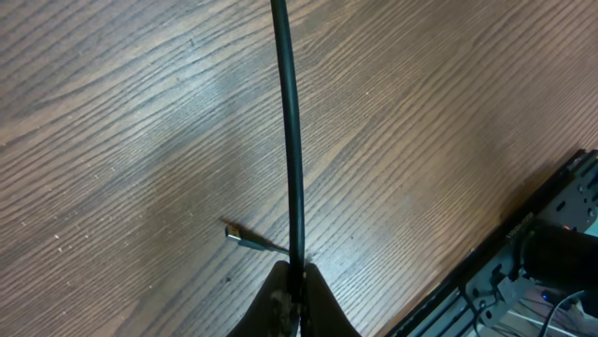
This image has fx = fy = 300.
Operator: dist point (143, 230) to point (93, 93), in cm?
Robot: 11.3 cm.
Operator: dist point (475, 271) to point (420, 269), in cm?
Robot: 6.1 cm.
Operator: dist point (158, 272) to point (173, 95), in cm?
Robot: 14.8 cm.
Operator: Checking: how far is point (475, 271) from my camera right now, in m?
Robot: 0.333 m.
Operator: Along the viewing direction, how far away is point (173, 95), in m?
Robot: 0.243 m.
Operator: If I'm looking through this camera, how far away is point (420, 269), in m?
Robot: 0.333 m.
